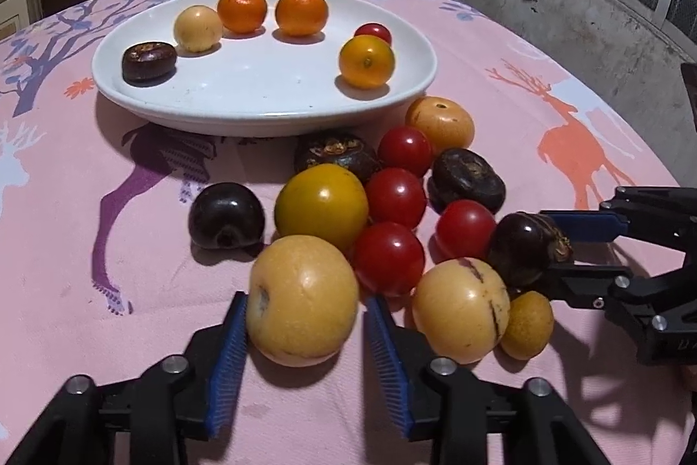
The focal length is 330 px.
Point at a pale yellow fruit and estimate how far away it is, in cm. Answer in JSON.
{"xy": [303, 300], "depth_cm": 9.4}
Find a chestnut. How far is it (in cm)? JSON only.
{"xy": [148, 61], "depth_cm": 18.8}
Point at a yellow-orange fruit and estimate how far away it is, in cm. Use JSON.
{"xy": [366, 60], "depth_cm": 18.9}
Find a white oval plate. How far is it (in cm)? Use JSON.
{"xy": [259, 103], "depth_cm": 19.4}
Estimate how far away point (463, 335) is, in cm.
9.8
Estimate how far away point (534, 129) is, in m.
0.225
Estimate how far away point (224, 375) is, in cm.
7.9
